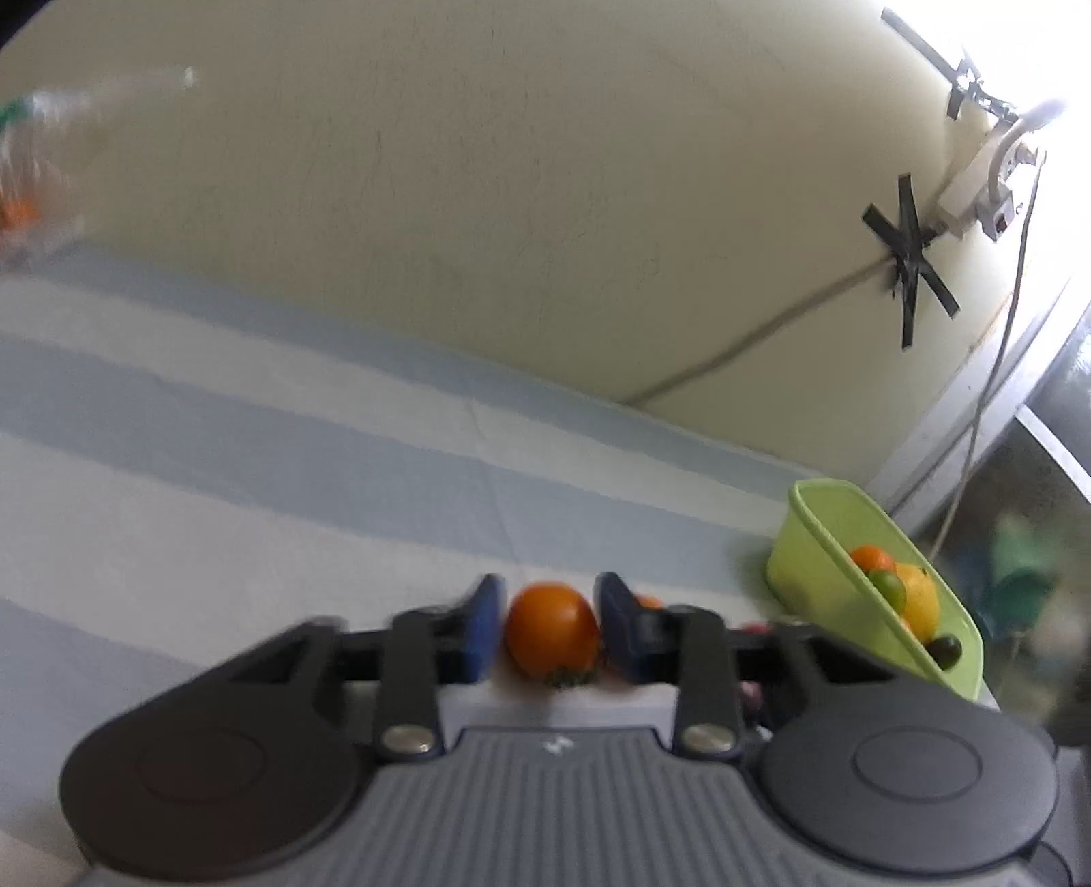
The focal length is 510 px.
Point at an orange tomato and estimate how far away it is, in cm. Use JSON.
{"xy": [553, 632], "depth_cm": 14.3}
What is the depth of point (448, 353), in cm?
31.3
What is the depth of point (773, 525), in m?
0.36
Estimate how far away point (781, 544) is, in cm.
26.6
